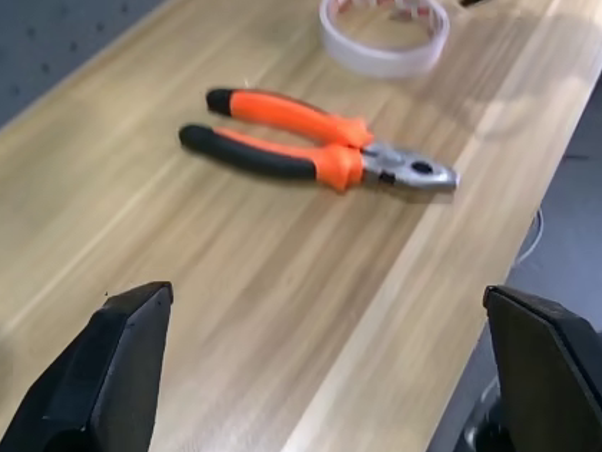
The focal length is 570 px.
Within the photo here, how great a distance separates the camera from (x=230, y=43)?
1.274 feet

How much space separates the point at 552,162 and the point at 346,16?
179mm

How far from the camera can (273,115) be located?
1.102 ft

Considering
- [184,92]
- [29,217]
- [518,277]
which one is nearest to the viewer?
[29,217]

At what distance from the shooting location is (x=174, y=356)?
0.249 meters

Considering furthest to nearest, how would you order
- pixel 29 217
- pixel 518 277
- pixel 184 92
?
pixel 518 277
pixel 184 92
pixel 29 217

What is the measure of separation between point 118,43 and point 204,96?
0.256 ft

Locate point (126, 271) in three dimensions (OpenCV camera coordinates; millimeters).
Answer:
(-87, 23, 276)

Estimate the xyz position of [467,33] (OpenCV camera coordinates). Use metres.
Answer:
(0.118, -0.136, 0.415)

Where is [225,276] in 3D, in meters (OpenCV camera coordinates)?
(-0.038, 0.025, 0.277)

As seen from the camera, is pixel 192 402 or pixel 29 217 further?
pixel 29 217

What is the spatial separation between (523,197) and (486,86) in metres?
0.095

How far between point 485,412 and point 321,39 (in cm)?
34.1

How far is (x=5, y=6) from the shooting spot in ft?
0.983

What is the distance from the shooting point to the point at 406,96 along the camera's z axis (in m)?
0.368

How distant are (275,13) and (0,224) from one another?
23.7cm

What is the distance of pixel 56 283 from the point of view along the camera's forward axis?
0.884 feet

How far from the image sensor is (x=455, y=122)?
0.356 m

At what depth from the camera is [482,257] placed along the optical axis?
0.961 ft

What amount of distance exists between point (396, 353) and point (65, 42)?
26.6cm

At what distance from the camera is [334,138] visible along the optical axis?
32.5cm

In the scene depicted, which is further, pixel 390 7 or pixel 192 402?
pixel 390 7
